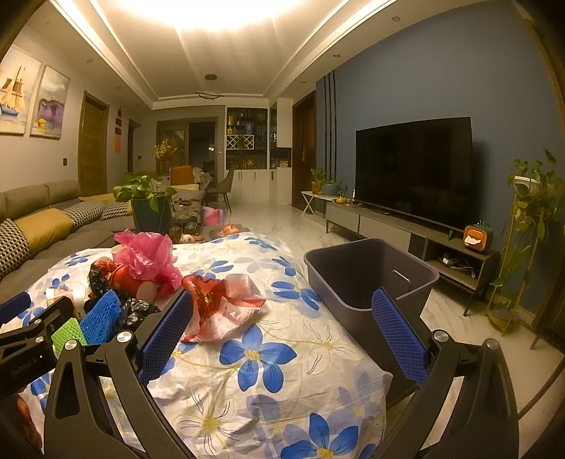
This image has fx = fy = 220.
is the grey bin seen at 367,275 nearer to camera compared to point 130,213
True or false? True.
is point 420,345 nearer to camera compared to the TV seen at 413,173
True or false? True.
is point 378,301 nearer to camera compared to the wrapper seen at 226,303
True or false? True.
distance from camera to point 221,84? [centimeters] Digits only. 353
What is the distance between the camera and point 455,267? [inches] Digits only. 43
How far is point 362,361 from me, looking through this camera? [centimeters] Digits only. 27
